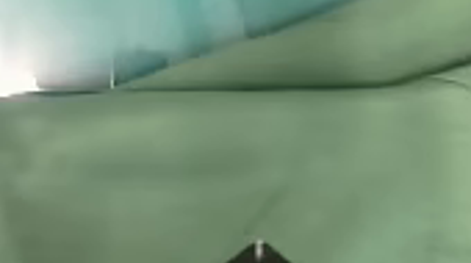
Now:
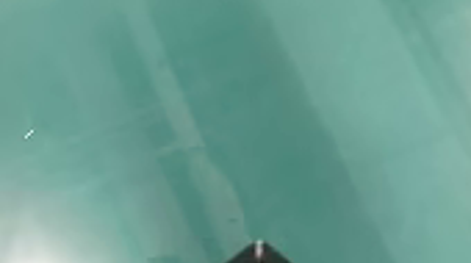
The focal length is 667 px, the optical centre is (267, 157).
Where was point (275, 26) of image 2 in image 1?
out of view
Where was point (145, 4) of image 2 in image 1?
out of view
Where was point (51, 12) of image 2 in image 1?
out of view
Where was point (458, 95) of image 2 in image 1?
out of view
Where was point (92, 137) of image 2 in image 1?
out of view
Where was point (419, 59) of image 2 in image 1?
out of view
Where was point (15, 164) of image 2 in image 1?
out of view
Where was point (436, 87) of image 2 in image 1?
out of view
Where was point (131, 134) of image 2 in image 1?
out of view
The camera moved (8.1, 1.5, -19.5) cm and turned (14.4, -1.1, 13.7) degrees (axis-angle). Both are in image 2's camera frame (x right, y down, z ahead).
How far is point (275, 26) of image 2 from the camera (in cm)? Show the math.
Match in image 1: out of view, so can't triangulate
Estimated depth ≈ 49.5 cm
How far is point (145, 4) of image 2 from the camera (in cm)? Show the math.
Match in image 1: out of view, so can't triangulate
Estimated depth ≈ 50.0 cm
